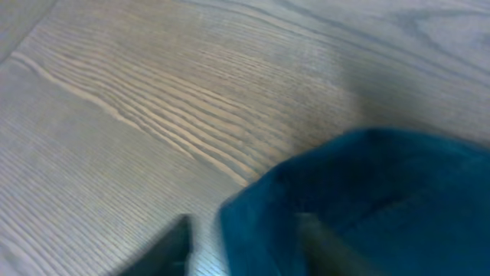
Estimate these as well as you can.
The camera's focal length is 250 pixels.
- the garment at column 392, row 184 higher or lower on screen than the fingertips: higher
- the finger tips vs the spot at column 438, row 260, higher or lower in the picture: higher
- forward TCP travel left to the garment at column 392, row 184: 11.4 cm
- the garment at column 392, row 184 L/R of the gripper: right
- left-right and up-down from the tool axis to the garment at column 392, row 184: 13.3 cm right, 6.5 cm down
